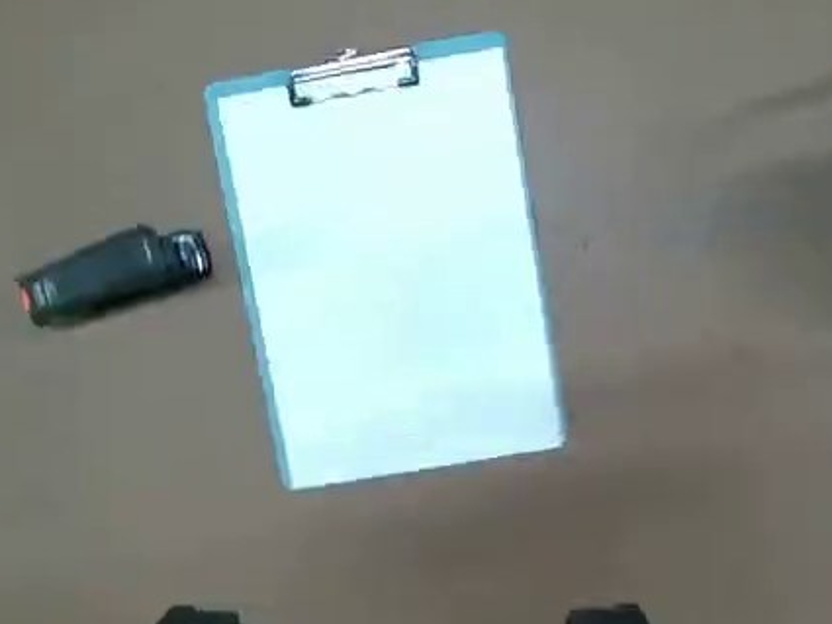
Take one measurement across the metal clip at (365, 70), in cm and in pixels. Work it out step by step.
True size ≈ 9.3 cm
Opposite edges: (288, 85), (415, 61)
Size in the image = √((415 - 288)² + (85 - 61)²) = 129 px
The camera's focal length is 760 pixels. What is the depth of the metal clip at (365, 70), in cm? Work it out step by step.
Distance = focal length · true size / size in the image = 760 · 9.3 / 129 = 54.8 cm
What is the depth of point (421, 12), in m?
0.541
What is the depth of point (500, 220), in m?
0.557
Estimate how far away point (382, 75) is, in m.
0.545
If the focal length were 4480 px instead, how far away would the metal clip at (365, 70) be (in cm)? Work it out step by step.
Distance = focal length · true size / size in the image = 4480 · 9.3 / 129 = 323.0 cm
